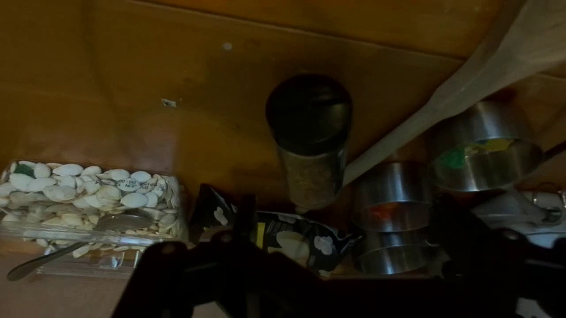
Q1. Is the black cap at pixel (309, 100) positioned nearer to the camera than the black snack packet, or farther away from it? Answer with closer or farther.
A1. Closer.

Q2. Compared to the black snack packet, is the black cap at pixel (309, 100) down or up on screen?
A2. Up.

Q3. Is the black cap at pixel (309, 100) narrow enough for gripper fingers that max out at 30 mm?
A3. No.

